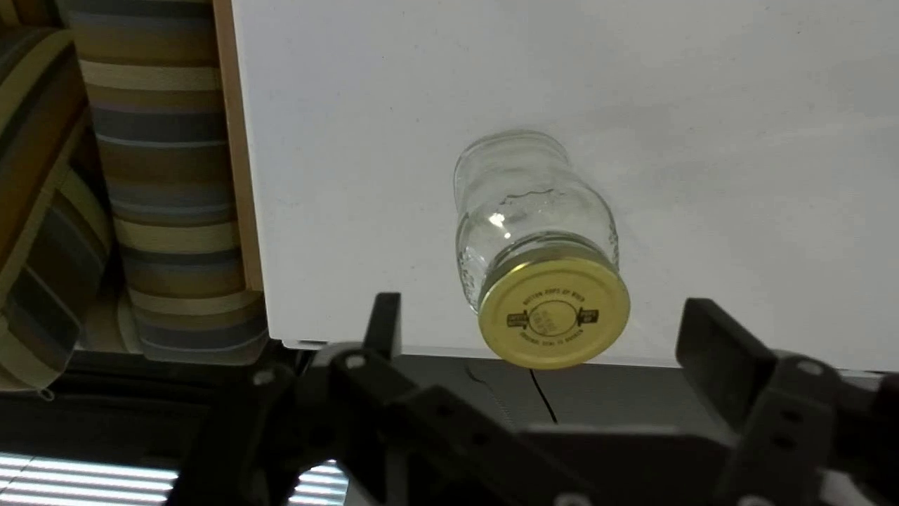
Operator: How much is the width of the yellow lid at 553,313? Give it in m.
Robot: I'd say 0.065 m.
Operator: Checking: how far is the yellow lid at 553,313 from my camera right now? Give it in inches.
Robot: About 8.8 in from the camera.
